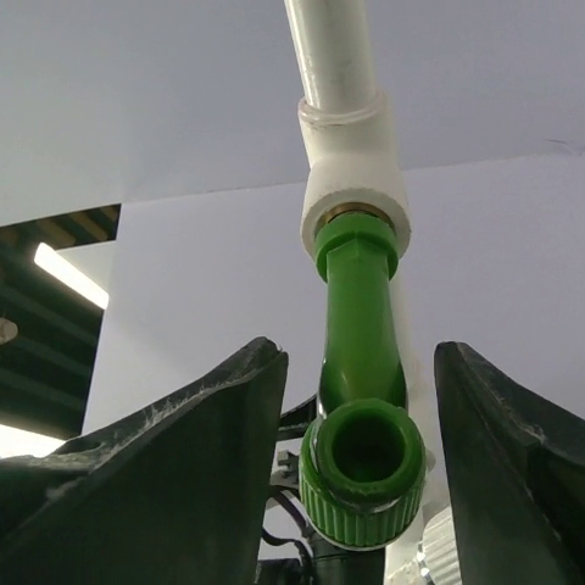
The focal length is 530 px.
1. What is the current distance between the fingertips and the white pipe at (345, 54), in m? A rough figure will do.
0.10
